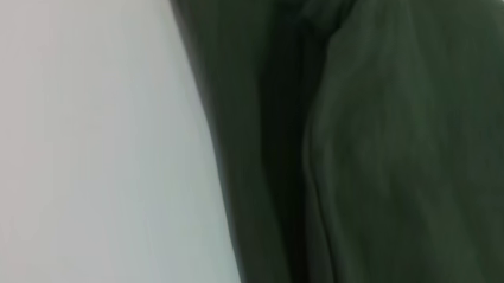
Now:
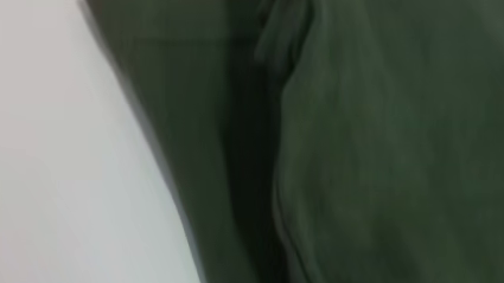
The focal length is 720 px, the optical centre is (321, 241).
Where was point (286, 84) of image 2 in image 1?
[333, 38]
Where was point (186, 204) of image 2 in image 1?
[222, 130]
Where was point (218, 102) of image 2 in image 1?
[260, 50]
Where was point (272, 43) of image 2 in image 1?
[322, 3]
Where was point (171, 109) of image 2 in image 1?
[218, 45]
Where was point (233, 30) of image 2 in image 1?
out of view
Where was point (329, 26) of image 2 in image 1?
out of view
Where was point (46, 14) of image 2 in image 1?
out of view
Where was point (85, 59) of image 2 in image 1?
out of view
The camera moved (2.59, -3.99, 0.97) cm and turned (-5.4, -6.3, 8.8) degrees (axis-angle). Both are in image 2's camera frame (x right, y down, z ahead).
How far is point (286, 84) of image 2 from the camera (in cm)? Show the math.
In image 1: (333, 38)
Lens distortion: small
Corrected for the turn = (333, 38) rotated by (5.4, 6.3, -8.8) degrees = (376, -44)
Shift in y = -44 − 84 = -128 px
Pixels from centre = -44 − 241 = -285 px
Depth = (focal length × move down − pixels from centre × move ahead) ÷ shift = (720 × (-3.99) − (-285) × 0.97) ÷ (-128) = (-2872.8 − (-276.45)) ÷ (-128) = -2596.35 ÷ (-128) = 20.3 cm
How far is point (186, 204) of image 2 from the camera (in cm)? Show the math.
In image 1: (222, 130)
Lens distortion: small
Corrected for the turn = (222, 130) rotated by (5.4, 6.3, -8.8) degrees = (279, 72)
Shift in y = 72 − 204 = -132 px
Pixels from centre = 72 − 241 = -169 px
Depth = (focal length × move down − pixels from centre × move ahead) ÷ shift = (720 × (-3.99) − (-169) × 0.97) ÷ (-132) = (-2872.8 − (-163.93)) ÷ (-132) = -2708.87 ÷ (-132) = 20.5 cm
